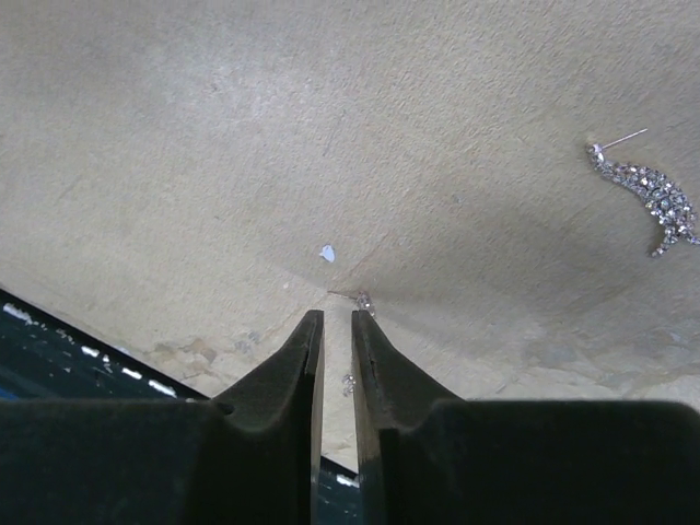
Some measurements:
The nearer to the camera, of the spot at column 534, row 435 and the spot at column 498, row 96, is the spot at column 534, row 435.
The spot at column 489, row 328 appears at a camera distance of 6.2 inches.
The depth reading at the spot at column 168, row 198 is 6.3 inches.
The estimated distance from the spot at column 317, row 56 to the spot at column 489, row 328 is 3.9 inches.
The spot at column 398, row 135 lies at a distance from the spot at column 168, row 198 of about 3.2 inches.
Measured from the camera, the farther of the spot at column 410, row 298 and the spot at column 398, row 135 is the spot at column 410, row 298.
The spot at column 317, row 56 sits 5.0 inches from the camera.
